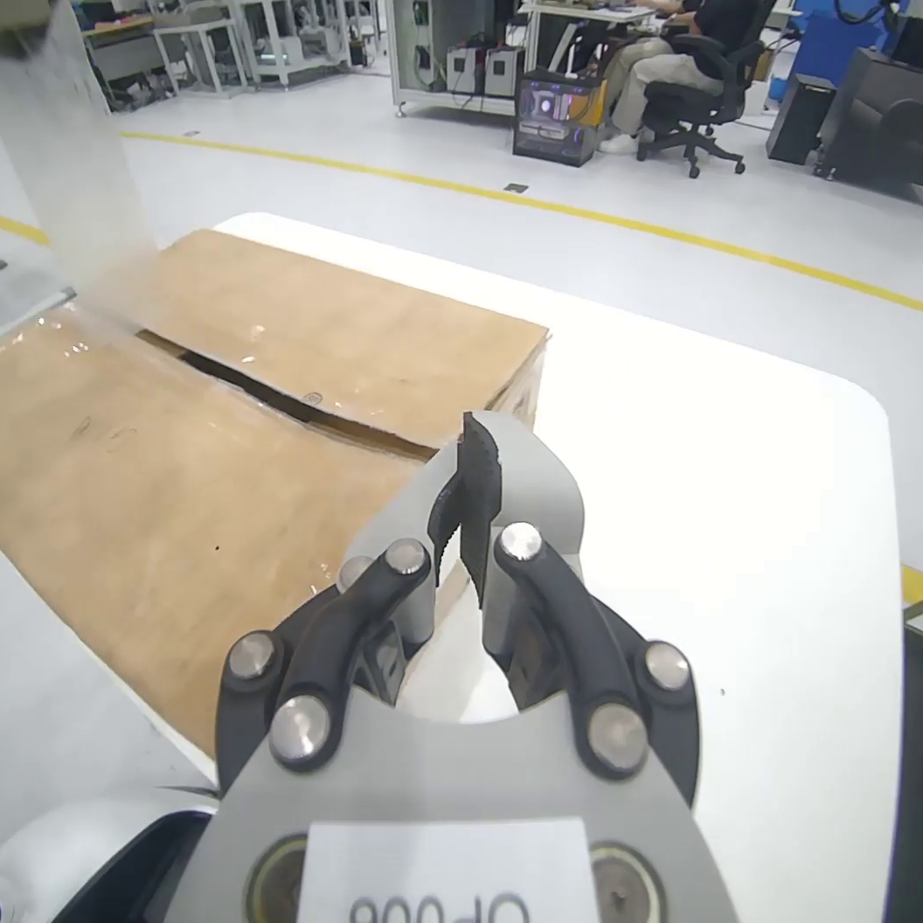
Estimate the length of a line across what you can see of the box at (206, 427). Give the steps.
Actual span: about 22.5 cm
Edge pixels: (43, 597), (356, 272)
Span in the image = sqrt((356 - 43)^2 + (597 - 272)^2) = 451 px
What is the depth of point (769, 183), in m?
2.313
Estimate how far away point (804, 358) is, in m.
1.400
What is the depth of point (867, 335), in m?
1.483
